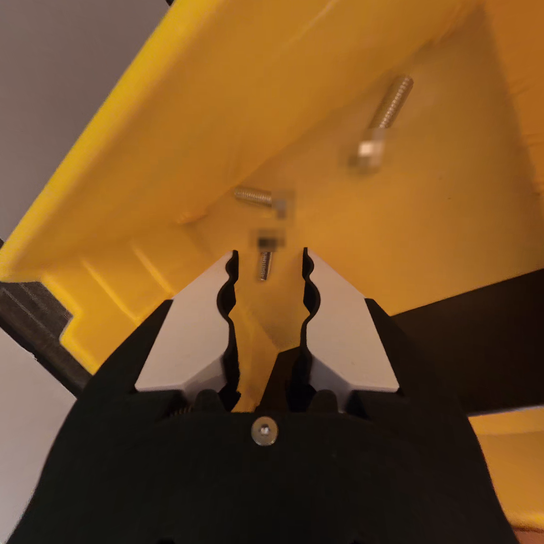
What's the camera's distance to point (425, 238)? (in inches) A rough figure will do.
5 inches
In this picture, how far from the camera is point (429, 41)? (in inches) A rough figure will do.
4 inches
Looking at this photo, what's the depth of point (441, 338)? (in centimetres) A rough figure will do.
12 centimetres
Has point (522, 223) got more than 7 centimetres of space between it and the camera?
yes
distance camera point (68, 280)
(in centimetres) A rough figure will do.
10 centimetres
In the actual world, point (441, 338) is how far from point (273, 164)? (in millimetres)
139 millimetres
